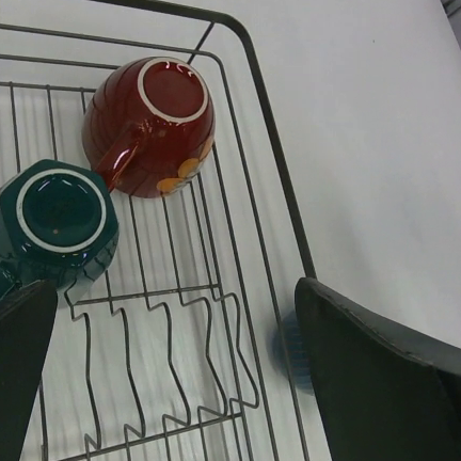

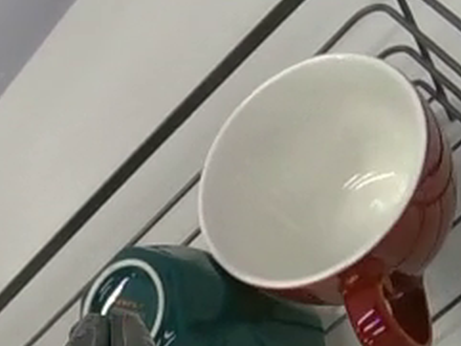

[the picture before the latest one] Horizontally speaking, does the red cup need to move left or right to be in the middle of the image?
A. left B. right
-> B. right
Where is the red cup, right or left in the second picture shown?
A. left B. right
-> B. right
